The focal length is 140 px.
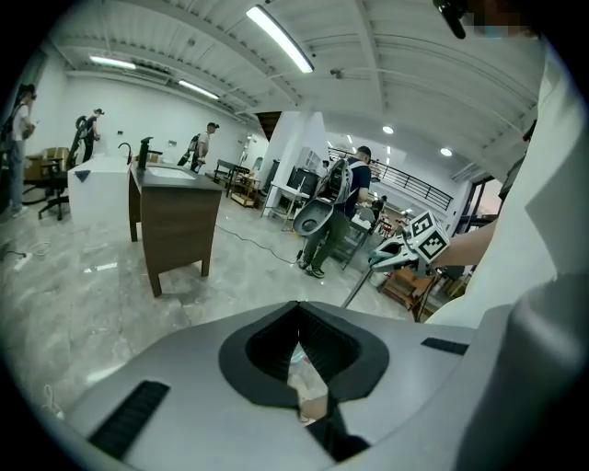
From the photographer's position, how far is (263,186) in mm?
3392

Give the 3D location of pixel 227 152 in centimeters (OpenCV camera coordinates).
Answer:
(-247.2, -302.9, 440.6)

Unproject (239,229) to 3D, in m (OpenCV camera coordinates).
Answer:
(-0.817, -0.072, 1.978)

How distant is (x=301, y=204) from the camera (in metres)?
2.90

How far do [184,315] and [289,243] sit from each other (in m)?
1.71

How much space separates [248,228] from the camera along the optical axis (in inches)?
84.15

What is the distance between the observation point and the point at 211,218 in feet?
2.68

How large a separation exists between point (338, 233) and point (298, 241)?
101.6 cm

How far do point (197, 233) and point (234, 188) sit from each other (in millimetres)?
3023

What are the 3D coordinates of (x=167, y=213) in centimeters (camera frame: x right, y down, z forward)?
(-64.1, -10.4, 55.6)

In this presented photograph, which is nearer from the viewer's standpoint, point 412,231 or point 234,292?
point 412,231

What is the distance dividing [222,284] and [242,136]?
5513 mm

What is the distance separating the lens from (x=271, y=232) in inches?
92.25

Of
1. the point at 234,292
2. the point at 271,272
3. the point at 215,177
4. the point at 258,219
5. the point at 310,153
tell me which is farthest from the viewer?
the point at 310,153

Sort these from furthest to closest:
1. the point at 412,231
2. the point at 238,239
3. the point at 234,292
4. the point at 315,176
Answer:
the point at 315,176 → the point at 238,239 → the point at 234,292 → the point at 412,231

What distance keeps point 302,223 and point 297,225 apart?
0.06m

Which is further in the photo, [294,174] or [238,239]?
[294,174]

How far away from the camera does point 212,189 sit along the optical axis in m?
0.70

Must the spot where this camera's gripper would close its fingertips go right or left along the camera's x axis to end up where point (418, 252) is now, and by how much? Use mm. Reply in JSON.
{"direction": "right", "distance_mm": 254}

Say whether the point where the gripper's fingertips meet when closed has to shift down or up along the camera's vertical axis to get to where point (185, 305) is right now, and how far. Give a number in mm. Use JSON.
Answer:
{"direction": "down", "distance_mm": 417}

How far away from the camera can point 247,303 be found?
0.96m

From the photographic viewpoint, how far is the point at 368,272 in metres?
0.34

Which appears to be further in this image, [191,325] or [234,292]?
[234,292]

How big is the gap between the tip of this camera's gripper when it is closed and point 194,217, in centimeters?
85.5

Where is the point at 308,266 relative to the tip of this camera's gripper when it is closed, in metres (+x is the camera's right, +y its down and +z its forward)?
(0.164, 0.348, 1.605)

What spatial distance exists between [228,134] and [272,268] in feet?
16.77

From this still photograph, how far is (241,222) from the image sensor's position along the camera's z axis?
7.323 ft
